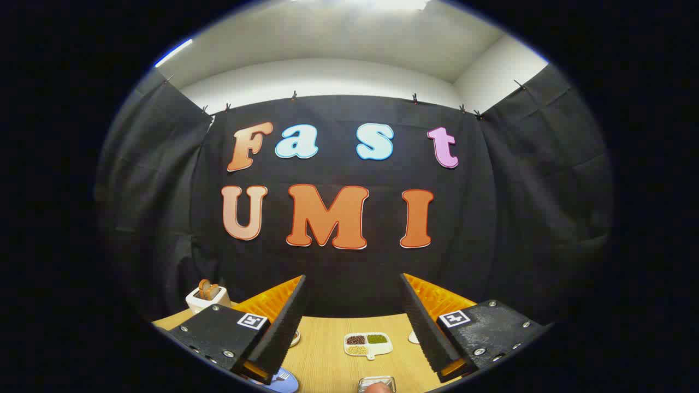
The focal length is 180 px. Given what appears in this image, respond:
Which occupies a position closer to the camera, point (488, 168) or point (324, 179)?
point (324, 179)

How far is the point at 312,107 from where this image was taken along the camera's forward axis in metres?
0.889

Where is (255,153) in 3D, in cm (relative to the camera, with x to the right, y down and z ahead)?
(-52.0, -30.9, 81.7)

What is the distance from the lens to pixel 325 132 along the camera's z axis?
0.853m

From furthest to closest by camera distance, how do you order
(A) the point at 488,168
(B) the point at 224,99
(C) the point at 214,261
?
(B) the point at 224,99, (A) the point at 488,168, (C) the point at 214,261

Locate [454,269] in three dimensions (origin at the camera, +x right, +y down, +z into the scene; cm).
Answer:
(52.3, 39.0, 76.2)

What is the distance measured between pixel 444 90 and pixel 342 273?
2095mm

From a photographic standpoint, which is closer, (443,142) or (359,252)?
(359,252)

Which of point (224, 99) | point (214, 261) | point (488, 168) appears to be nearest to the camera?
point (214, 261)

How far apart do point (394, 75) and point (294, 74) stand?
0.974m

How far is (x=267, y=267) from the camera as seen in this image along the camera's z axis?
2.361 ft

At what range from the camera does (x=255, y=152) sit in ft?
2.687

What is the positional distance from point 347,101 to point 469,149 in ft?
2.719

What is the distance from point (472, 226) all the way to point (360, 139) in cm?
79.7

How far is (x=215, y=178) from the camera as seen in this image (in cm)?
78.1

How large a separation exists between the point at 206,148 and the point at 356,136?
95.9 cm

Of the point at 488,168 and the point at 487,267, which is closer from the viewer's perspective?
the point at 487,267

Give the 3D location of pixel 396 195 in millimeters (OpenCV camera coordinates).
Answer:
(197, -46, 810)

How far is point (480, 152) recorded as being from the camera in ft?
2.969

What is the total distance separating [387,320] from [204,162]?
4.496 feet

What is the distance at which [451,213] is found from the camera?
815 millimetres

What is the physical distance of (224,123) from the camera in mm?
846

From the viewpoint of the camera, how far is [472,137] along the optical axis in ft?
3.045
